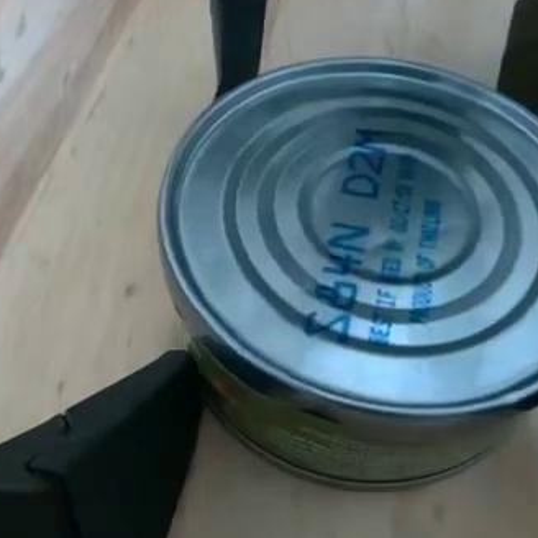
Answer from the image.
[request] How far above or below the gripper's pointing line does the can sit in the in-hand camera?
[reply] Up by 3.0 centimeters.
